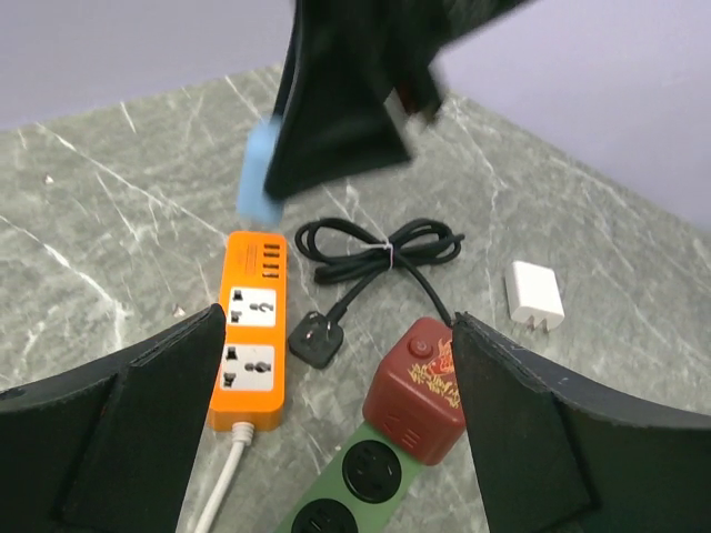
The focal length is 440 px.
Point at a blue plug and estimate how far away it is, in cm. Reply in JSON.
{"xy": [256, 205], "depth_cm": 23.7}
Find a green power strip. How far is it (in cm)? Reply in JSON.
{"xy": [371, 516], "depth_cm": 24.5}
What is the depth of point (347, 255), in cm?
39.3
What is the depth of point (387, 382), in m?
0.24
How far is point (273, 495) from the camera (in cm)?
26.7
